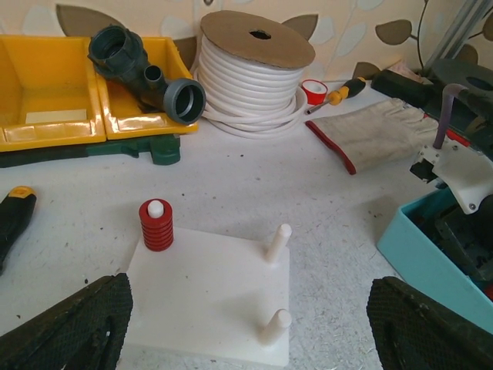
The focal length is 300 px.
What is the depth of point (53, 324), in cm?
6.3
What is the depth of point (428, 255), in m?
0.298
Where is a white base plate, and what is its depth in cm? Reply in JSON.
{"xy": [206, 293], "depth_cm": 28.5}
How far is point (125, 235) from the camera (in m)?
0.322
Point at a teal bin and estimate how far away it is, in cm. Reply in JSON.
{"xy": [411, 253], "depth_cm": 31.6}
